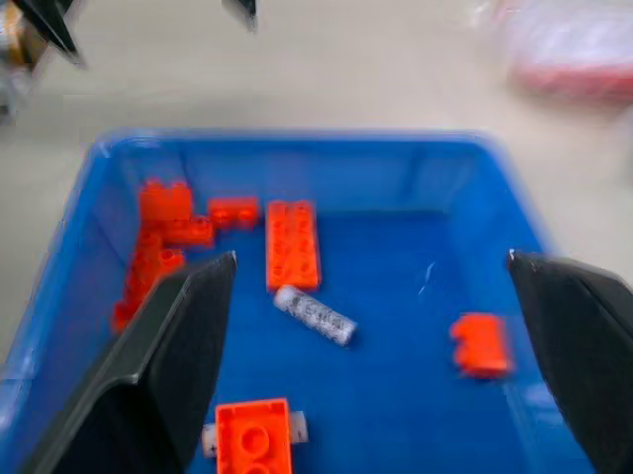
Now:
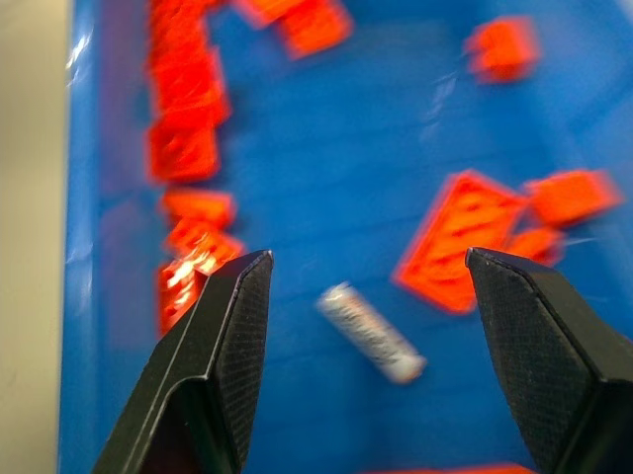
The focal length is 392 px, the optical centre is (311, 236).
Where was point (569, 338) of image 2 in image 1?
on the gripper
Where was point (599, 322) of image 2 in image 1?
on the gripper
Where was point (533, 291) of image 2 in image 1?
on the gripper
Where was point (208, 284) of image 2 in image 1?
on the gripper
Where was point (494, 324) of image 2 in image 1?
on the gripper
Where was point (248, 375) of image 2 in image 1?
on the gripper
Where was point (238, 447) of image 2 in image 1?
on the gripper
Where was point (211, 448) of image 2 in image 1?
on the gripper
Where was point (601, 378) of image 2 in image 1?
on the gripper
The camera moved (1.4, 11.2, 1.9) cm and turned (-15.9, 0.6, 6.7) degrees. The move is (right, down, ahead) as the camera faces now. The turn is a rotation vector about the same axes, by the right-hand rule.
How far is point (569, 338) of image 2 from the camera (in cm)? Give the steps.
Match in image 1: it moves with the camera, so can't triangulate
Depth by eye: about 6.2 cm
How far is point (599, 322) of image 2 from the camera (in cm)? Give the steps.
Match in image 1: it moves with the camera, so can't triangulate
Depth by eye: about 6.4 cm
